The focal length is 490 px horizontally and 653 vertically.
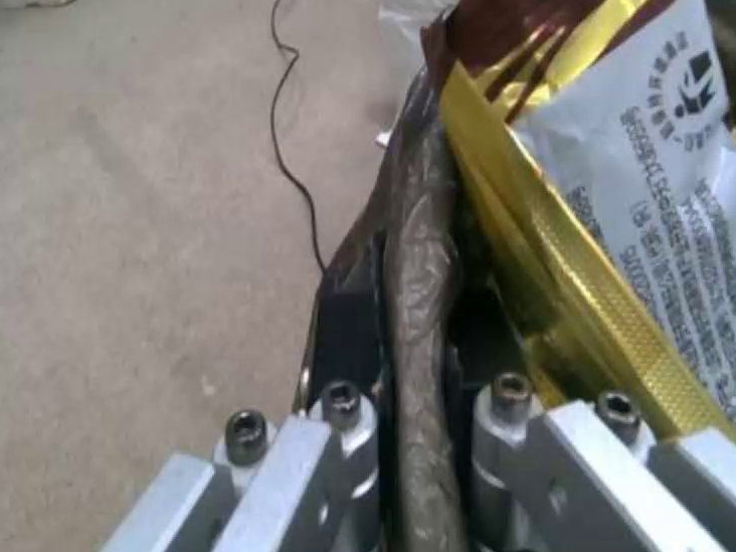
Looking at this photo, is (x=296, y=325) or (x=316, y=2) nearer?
(x=296, y=325)

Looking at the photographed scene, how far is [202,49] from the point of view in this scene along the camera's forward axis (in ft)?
3.940

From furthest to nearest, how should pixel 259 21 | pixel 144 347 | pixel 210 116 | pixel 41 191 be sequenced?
pixel 259 21, pixel 210 116, pixel 41 191, pixel 144 347

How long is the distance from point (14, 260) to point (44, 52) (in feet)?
2.055

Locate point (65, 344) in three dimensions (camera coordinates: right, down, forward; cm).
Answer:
(-41.5, 7.0, 66.6)

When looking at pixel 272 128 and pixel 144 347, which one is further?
pixel 272 128

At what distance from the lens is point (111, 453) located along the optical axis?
1.884ft

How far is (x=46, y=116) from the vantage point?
1.010m

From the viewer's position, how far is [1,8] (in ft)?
4.371

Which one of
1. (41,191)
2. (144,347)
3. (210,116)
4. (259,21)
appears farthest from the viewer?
(259,21)

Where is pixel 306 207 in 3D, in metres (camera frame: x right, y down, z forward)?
(-0.106, -0.088, 0.843)

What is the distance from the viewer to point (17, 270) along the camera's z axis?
2.439ft

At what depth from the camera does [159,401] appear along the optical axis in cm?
61.8

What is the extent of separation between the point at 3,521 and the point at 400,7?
79.1cm

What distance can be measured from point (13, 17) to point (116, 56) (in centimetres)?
39.4

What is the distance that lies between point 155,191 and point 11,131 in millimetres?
376

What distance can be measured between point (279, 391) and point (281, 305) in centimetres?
11.7

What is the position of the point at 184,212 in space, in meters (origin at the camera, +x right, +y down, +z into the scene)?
(-0.313, -0.081, 0.832)

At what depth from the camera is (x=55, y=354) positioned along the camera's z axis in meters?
0.656

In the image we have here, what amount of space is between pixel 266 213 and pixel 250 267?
0.104 m

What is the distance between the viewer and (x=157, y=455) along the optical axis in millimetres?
575

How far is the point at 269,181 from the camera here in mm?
889

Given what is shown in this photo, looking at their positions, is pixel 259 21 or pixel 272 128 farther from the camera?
pixel 259 21
